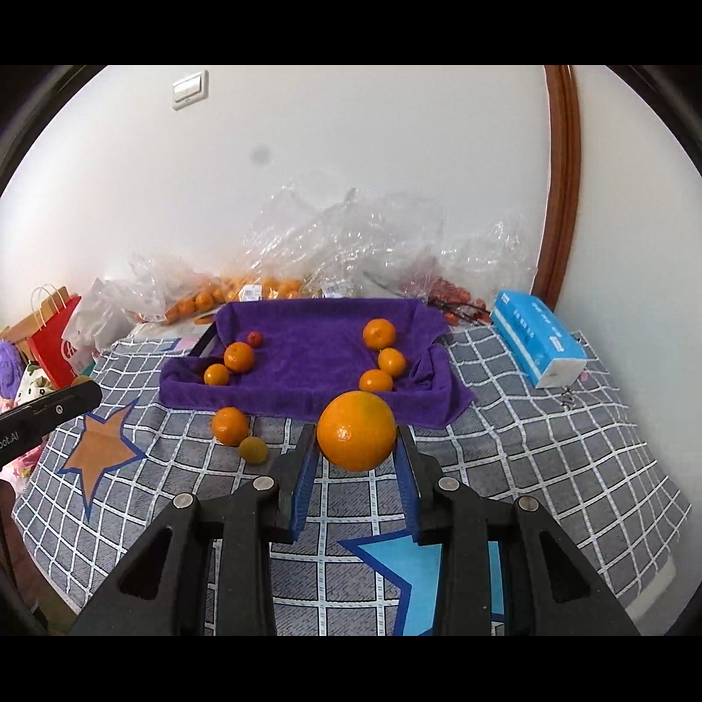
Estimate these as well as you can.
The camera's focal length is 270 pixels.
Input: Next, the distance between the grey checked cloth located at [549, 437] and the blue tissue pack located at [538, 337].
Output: about 127 millimetres
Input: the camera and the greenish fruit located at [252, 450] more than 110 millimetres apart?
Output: yes
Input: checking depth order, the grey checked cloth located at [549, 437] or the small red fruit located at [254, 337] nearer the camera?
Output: the grey checked cloth
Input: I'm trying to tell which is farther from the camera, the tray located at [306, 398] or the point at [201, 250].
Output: the point at [201, 250]
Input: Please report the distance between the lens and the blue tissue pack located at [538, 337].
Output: about 285 millimetres
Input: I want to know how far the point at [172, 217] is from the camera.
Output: about 440 millimetres
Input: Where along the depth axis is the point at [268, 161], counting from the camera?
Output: about 395 millimetres
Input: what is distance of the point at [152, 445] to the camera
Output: about 237 millimetres
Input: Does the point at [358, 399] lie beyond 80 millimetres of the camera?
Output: yes
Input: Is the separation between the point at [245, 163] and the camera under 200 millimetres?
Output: no
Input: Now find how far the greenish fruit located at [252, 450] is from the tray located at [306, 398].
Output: about 74 millimetres
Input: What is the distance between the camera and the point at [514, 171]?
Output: about 386 millimetres
